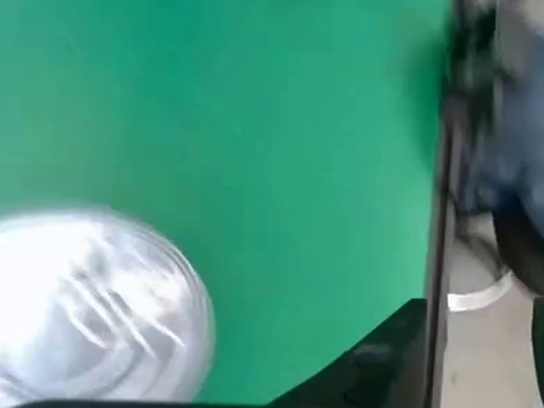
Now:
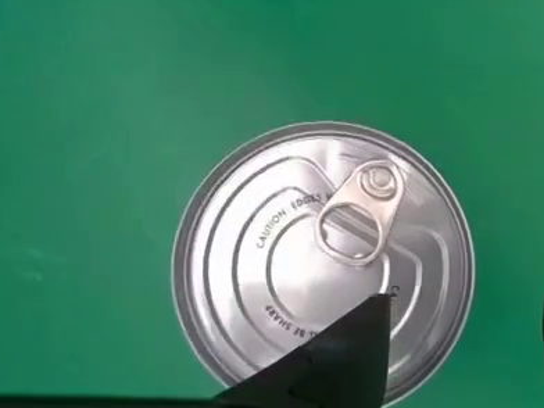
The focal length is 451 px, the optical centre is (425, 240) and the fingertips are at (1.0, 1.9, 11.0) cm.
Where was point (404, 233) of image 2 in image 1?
[151, 334]
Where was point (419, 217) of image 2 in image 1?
[169, 323]
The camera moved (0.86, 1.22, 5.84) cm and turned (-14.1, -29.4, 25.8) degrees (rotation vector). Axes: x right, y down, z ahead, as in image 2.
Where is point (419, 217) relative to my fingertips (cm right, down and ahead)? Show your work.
Same point in image 1: (169, 323)
Lens distortion: too large to triangulate
Depth ≈ 13.5 cm
Right of the camera = (x - centre x) * depth / focal length = (419 - 425) * 13.5 / 451 = -0.2 cm
Down from the camera = (y - centre y) * depth / focal length = (217 - 240) * 13.5 / 451 = -0.7 cm
Offset = (right, down, depth) - fingertips = (-0.2, -0.7, 13.5) - (1.0, 1.9, 11.0) = (-1.2, -2.6, 2.5) cm
Between the fingers? no
